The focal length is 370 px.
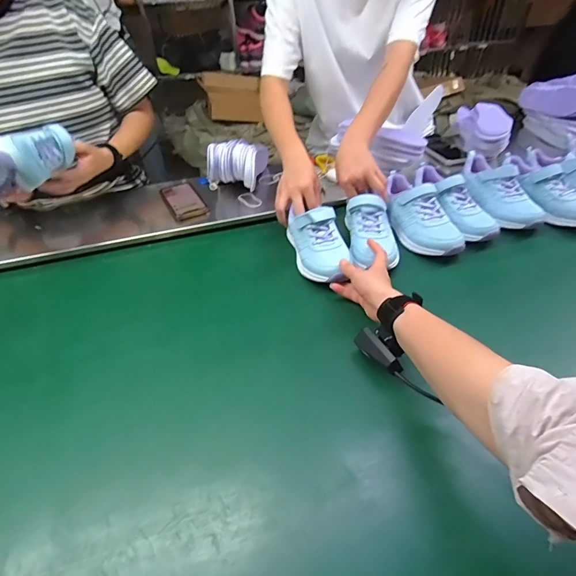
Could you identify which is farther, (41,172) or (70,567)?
(41,172)

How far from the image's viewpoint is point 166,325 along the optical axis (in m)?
0.608

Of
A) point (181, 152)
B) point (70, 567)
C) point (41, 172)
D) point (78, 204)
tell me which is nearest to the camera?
point (70, 567)

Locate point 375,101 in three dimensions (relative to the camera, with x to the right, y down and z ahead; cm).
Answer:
(17.4, -37.2, 73.2)

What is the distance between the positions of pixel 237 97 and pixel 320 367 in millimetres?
2013

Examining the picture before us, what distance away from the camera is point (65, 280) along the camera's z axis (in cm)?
69.1

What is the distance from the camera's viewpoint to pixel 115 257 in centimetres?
73.2

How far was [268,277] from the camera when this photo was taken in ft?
2.207

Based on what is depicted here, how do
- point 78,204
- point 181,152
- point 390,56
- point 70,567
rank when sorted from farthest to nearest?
point 181,152
point 78,204
point 390,56
point 70,567

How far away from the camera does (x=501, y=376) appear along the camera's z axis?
0.304 meters

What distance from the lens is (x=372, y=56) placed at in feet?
2.787

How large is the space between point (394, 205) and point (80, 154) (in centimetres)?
63.6

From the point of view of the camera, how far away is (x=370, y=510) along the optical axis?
1.225ft

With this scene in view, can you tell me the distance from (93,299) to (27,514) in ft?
1.165

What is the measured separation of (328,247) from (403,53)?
17.74 inches

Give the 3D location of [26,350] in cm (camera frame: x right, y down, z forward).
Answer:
(-40.8, 9.8, 57.3)

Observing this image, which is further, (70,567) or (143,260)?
(143,260)

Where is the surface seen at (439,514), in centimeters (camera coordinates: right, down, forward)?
(15.4, 22.9, 37.1)

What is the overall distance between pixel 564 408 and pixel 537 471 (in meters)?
0.052

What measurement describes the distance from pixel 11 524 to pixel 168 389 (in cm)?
20.4

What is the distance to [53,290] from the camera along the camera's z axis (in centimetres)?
67.5

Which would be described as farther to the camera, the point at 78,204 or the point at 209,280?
the point at 78,204

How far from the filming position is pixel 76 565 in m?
0.348
